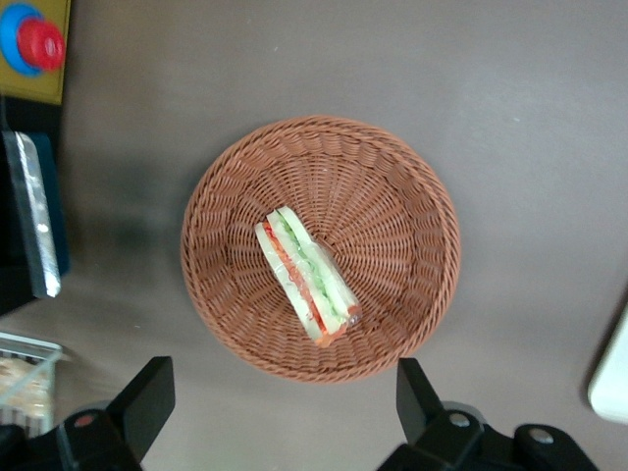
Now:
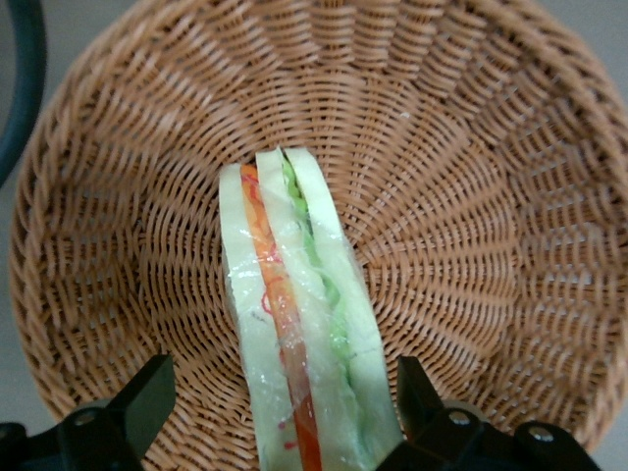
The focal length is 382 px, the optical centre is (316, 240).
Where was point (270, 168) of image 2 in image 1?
[274, 221]
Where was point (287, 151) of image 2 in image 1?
[280, 210]
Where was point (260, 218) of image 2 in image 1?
[277, 245]
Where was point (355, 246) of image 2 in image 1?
[327, 236]
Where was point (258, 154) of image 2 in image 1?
[268, 214]
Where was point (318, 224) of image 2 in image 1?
[301, 240]
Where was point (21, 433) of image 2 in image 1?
on the gripper
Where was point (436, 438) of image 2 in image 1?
on the gripper
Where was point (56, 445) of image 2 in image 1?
on the gripper
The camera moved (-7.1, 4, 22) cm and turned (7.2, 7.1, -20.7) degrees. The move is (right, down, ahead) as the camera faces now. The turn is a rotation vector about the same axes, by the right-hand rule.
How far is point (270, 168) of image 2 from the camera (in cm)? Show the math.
In image 1: (274, 221)
Lens distortion: small
Corrected for the turn = (274, 221) rotated by (-7.2, -7.1, 20.7) degrees = (227, 246)
Shift in y = 246 - 168 = 78 px
Pixels from centre = 246 - 240 = 6 px
Depth = (focal length * move down - pixels from centre * move ahead) / shift = (382 * 4 - 6 * 22) / 78 = (1528 - 132) / 78 = 1396 / 78 = 17.9 cm
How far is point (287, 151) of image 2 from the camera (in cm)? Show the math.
In image 1: (280, 210)
Lens distortion: small
Corrected for the turn = (280, 210) rotated by (-7.2, -7.1, 20.7) degrees = (237, 237)
Shift in y = 237 - 151 = 86 px
Pixels from centre = 237 - 240 = -3 px
Depth = (focal length * move down - pixels from centre * move ahead) / shift = (382 * 4 - (-3) * 22) / 86 = (1528 - (-66)) / 86 = 1594 / 86 = 18.5 cm
